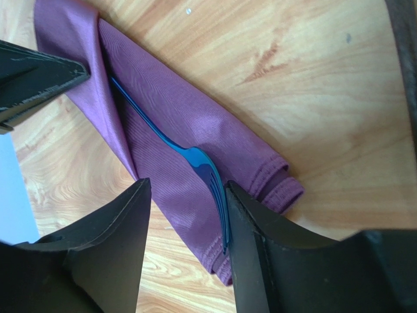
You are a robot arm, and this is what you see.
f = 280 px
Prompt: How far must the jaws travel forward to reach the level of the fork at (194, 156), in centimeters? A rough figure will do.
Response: 2 centimeters

